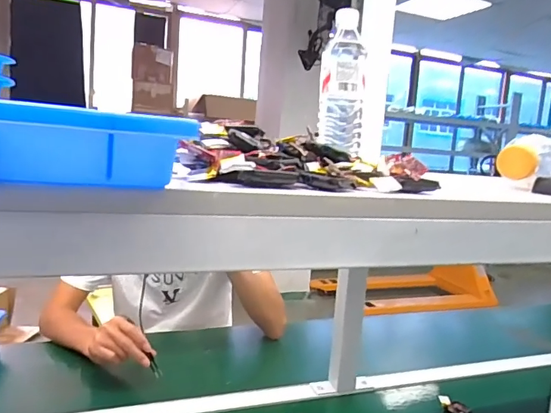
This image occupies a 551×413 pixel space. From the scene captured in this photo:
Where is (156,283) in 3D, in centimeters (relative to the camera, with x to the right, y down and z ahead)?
(-27.4, 17.8, 106.4)

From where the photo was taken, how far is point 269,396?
82.4 cm

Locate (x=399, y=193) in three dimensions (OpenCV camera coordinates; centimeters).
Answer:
(10.3, -1.1, 37.9)

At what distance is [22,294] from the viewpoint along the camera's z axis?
91.84 inches

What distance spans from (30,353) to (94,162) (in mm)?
805

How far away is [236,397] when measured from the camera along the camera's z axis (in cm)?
83.0

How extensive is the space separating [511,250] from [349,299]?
0.428 m

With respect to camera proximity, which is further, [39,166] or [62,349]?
[62,349]

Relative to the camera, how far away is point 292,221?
32.3 centimetres

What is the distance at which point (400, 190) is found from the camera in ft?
1.217

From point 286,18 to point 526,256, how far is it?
95.06 inches

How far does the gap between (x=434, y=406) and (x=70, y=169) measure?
30.15 inches

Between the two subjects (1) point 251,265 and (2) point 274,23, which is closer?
(1) point 251,265

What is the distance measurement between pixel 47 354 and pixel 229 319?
44.6 centimetres

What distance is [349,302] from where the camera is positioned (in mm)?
806

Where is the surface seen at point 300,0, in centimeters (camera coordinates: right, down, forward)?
(13.5, -110.8, 244.9)

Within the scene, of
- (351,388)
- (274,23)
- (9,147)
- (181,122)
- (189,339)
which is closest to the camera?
(9,147)

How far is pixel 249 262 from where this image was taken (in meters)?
0.315

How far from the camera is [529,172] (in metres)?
0.500

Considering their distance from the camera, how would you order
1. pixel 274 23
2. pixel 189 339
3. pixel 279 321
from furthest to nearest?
pixel 274 23 > pixel 189 339 > pixel 279 321

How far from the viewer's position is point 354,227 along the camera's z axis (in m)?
0.342

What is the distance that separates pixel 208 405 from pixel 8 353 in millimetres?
416

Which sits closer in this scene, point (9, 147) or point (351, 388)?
point (9, 147)
